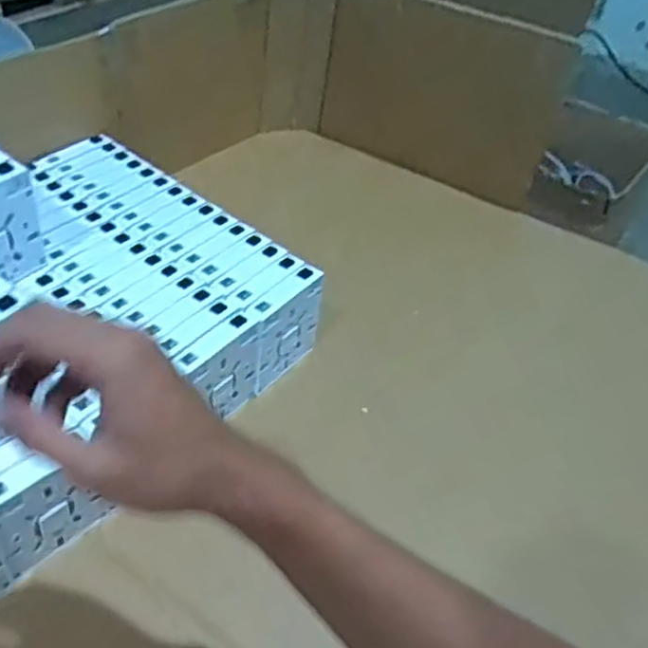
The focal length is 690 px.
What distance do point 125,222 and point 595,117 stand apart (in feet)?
4.258

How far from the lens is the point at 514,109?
0.902m

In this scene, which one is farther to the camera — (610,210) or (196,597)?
(610,210)

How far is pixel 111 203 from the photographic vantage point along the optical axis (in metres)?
0.658

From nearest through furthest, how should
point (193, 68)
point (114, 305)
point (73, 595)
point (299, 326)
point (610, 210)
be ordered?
point (73, 595) < point (114, 305) < point (299, 326) < point (193, 68) < point (610, 210)

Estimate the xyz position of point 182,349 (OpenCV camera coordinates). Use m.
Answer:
(-0.109, 0.020, 0.517)

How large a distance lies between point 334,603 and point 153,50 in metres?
0.676

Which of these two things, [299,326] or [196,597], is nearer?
[196,597]

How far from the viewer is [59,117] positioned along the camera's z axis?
29.67 inches

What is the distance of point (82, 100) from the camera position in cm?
75.5

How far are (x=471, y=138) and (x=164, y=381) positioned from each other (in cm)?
73.7

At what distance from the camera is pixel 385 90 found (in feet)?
3.178

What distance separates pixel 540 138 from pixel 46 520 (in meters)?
0.723

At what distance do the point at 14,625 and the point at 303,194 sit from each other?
581mm

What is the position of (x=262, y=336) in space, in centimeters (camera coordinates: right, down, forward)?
(-5.3, 1.2, 57.0)

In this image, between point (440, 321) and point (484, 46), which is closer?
point (440, 321)

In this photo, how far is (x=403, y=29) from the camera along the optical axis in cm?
92.3

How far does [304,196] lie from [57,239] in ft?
1.058

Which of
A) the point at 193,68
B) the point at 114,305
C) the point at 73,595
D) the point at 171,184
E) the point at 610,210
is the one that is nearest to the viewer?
the point at 73,595

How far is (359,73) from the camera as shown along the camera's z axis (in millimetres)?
968

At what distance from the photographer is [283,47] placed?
3.066 ft

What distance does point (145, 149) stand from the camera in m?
0.852

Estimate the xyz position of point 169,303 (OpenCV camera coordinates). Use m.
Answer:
(-0.128, -0.016, 0.560)
